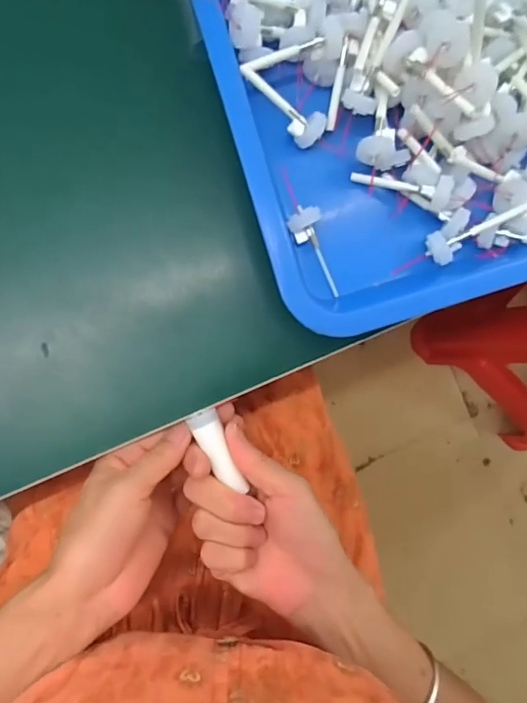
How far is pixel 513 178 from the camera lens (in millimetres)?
299

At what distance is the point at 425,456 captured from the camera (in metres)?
1.17

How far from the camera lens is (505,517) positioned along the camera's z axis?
1.15 m

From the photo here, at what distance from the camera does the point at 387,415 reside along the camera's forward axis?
3.938ft

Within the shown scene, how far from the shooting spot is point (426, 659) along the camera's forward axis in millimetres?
316

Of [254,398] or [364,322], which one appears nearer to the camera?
[364,322]

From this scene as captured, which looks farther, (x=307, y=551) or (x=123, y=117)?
(x=123, y=117)

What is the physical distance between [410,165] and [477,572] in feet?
3.68

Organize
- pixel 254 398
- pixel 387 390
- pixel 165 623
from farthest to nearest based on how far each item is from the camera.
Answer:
pixel 387 390 → pixel 254 398 → pixel 165 623

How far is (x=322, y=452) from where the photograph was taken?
0.49m

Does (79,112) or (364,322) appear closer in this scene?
(364,322)

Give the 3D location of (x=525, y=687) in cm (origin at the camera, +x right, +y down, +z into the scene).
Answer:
(59.5, 77.5, 113.5)

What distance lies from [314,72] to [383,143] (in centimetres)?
6.1

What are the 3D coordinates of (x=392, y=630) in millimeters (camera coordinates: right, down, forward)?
(83, 184, 315)

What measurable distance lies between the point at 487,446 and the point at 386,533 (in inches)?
12.77

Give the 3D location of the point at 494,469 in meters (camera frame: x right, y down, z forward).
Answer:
(0.525, 0.275, 1.142)

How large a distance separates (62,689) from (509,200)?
365 millimetres

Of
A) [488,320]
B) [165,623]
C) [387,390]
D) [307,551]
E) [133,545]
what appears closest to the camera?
[133,545]

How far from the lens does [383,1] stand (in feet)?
0.89

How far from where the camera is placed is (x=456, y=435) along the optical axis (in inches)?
44.75

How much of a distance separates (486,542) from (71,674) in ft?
3.70

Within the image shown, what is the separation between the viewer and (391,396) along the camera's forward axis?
1.19 metres

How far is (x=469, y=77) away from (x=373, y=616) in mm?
322
